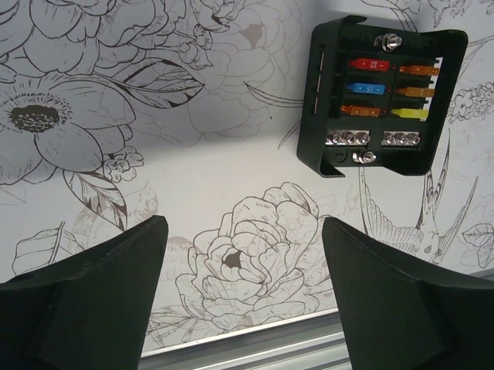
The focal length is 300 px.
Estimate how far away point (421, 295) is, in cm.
6.7
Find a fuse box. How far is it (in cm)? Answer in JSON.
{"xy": [380, 85], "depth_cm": 17.0}
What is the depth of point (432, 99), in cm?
19.4
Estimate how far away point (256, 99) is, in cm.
18.9
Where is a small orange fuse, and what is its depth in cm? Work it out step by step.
Location: (350, 109)
Edges: (341, 109), (379, 112)
Apparent size = sqrt((379 - 341)**2 + (112 - 109)**2) = 38 px
True size ~ 2.2 cm
Depth = focal length * true size / apparent size = 300 * 2.2 / 38 = 17.4 cm
